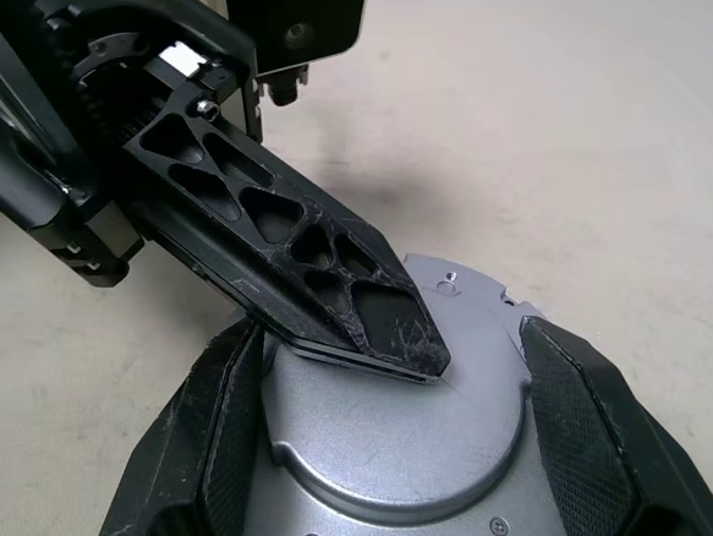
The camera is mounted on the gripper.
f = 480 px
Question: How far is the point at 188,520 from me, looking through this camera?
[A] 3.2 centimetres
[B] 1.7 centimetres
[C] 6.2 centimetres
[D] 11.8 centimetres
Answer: C

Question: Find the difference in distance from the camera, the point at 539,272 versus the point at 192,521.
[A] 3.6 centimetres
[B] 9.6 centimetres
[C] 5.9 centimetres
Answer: B

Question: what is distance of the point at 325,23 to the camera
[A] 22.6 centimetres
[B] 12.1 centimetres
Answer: B

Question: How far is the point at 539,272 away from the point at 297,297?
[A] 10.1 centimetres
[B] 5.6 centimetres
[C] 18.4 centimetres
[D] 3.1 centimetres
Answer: A

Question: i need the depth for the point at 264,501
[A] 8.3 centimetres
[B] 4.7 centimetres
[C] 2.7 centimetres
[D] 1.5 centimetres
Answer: A

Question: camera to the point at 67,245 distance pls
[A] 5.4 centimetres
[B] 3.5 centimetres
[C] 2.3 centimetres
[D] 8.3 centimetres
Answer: D

